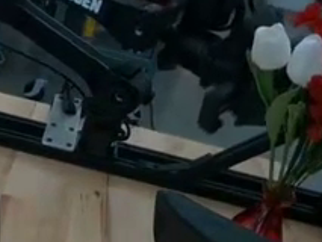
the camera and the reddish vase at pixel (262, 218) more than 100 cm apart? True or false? False
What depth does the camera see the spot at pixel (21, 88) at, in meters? It's roughly 2.860 m from the lens.
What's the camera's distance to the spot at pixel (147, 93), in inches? About 27.7 in.
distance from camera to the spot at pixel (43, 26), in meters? Approximately 0.685 m.
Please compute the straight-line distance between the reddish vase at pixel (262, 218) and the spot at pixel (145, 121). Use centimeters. Close to 230.5 cm.
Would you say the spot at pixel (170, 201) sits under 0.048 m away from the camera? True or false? False
